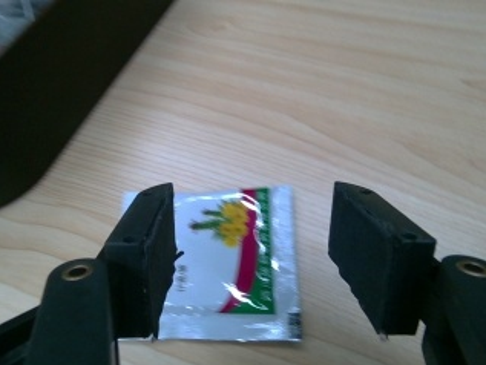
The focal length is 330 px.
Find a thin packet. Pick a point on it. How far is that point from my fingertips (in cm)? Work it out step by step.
Where the fingertips would meet: pixel (250, 209), depth: about 11.2 cm
Thin packet: pixel (233, 296), depth: about 14.4 cm
Ahead = object depth - fingertip depth = 14.4 - 11.2 = 3.2 cm
Right of the fingertips: about -0.5 cm
Down from the fingertips: about 4.0 cm
Total distance = sqrt(ahead^2 + right^2 + down^2) = sqrt(3.2^2 + (-0.5)^2 + 4.0^2) = 5.1 cm
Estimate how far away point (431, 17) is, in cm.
22.2
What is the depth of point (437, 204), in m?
0.16
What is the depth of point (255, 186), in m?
0.17
